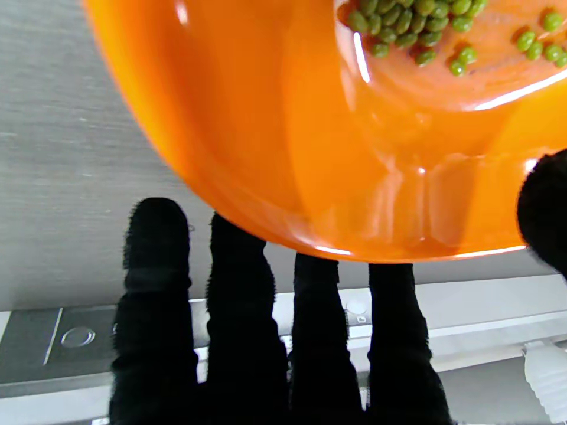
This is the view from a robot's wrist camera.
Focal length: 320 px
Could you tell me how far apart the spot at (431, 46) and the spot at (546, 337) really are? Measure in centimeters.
Around 49.7 cm, point to point.
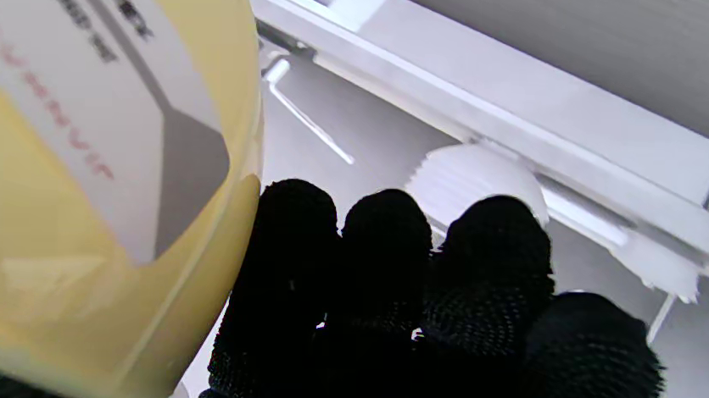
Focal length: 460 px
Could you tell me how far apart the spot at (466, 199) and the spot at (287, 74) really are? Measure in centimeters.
Around 19.5 cm, point to point.
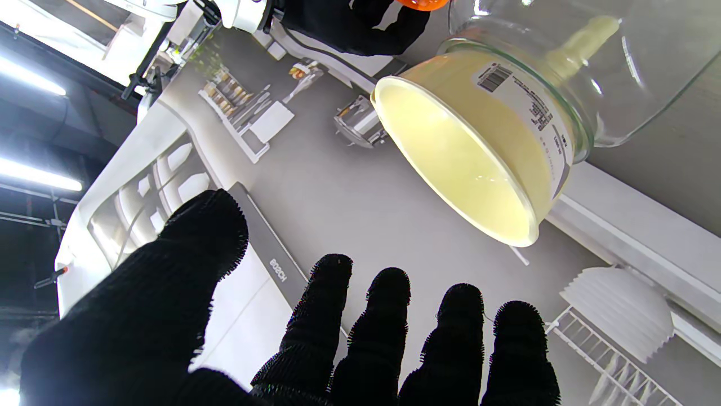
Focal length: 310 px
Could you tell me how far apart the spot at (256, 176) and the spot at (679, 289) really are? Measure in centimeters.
Around 67.9 cm, point to point.
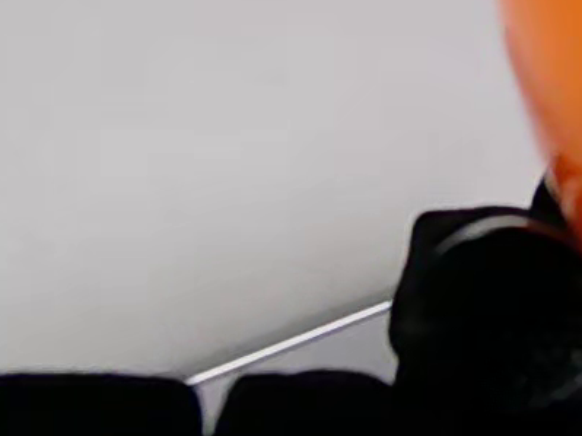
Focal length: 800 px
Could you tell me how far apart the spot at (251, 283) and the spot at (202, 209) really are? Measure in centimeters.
Around 3.3 cm, point to point.
